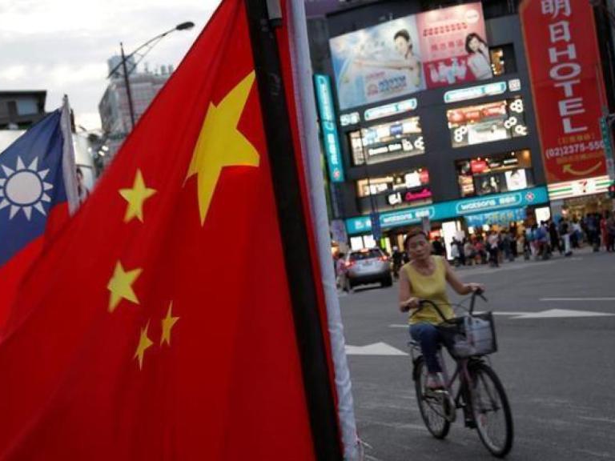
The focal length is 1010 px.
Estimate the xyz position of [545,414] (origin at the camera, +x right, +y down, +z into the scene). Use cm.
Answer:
(193, 149, 815)

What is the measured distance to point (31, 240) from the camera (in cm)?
726

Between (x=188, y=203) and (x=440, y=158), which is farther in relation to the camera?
(x=440, y=158)

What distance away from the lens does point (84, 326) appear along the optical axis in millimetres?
3577

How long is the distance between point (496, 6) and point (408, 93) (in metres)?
8.45

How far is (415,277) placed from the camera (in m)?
7.57

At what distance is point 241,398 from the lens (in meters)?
3.40

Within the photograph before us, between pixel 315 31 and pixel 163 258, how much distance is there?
70.5 metres

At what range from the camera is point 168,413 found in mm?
3450

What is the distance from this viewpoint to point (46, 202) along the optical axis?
7.73 metres

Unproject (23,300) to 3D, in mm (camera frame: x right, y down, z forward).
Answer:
(-1117, 276, 3946)

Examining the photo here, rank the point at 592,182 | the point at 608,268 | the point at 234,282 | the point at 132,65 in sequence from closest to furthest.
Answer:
the point at 234,282 < the point at 608,268 < the point at 132,65 < the point at 592,182

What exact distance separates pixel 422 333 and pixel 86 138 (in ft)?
134

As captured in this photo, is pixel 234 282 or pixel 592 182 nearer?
pixel 234 282

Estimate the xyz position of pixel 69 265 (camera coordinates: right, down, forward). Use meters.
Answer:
(-0.87, 0.13, 3.67)

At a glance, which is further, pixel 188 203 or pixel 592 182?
pixel 592 182

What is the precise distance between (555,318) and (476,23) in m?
49.8

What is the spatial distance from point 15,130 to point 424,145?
1086 inches

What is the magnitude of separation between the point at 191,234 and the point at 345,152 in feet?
211

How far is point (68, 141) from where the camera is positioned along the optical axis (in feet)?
24.7

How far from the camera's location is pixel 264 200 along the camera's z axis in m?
3.43

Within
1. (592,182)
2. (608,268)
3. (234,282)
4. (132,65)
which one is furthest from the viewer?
(592,182)

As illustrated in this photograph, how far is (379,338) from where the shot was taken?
16539 mm
